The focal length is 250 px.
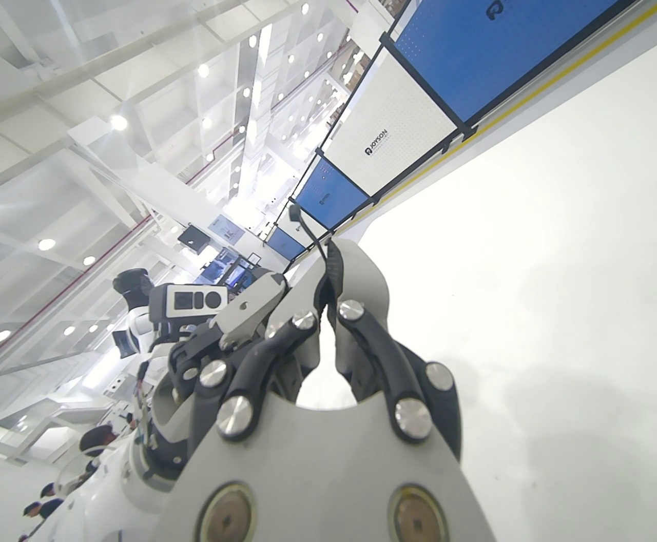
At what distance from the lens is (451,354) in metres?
0.222

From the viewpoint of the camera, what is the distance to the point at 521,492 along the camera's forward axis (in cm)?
13.1

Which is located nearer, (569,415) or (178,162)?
(569,415)

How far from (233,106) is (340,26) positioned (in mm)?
4415

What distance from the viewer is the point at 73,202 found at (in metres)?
5.363

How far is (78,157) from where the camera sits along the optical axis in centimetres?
462.6

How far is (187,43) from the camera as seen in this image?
4.911 m

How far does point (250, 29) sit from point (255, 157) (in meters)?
3.140

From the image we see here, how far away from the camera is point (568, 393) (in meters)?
0.142

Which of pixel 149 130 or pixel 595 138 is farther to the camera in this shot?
pixel 149 130

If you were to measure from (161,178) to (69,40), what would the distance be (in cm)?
271.5

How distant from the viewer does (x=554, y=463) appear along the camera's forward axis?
0.129 metres

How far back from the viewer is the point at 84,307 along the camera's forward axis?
674.6 centimetres

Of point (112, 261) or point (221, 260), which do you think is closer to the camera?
point (221, 260)

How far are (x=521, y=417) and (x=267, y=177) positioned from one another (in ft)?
27.632

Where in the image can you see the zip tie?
[308,231]

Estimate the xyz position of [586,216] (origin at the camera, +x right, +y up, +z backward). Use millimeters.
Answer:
(219, 36, -201)

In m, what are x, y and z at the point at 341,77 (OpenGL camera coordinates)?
(0.293, 6.023, -7.713)
